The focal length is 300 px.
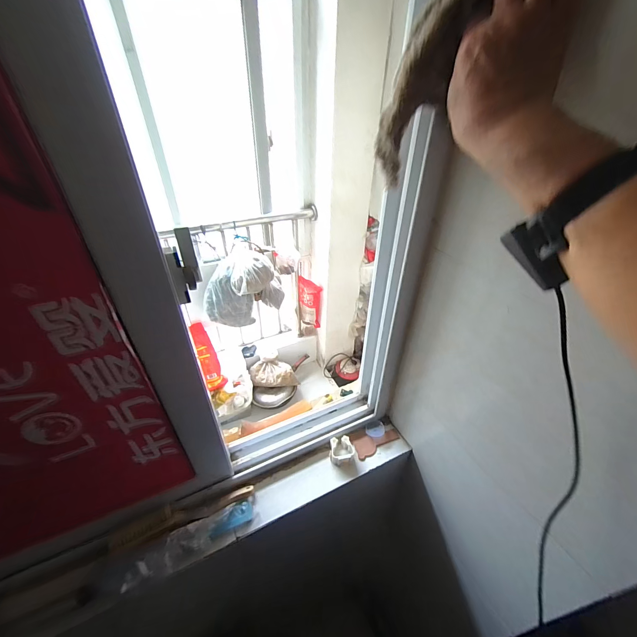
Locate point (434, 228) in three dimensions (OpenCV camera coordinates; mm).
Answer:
(176, -137, 455)

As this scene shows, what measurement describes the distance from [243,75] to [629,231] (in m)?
1.575

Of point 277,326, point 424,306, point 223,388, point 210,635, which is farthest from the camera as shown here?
point 277,326

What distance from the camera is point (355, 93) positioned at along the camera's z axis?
51.12 inches

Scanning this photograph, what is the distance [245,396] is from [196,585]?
3.045 ft

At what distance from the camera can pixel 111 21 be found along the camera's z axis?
1.048 metres

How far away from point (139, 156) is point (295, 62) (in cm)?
80.4

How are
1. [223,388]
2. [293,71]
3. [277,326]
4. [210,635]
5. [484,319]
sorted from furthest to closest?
[277,326], [223,388], [293,71], [210,635], [484,319]

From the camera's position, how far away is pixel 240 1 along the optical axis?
1.129m

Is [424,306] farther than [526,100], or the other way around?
[424,306]

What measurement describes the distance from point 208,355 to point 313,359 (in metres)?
0.801

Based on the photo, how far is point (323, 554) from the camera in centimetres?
121.6

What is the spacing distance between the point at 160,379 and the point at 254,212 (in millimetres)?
1352

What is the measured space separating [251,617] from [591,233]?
1427 mm

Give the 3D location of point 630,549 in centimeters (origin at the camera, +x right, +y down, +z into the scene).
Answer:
(34.9, 25.9, 33.9)

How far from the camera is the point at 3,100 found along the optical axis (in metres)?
0.231

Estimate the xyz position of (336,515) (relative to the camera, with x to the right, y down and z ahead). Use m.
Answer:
(0.074, 0.824, 1.277)

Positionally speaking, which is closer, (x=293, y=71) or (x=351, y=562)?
(x=351, y=562)

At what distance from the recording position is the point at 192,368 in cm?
42.4

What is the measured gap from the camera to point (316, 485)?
63.4cm

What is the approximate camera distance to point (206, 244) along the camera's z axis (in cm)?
153.0

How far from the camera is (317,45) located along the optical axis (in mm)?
1256

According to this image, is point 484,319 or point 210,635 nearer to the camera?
point 484,319
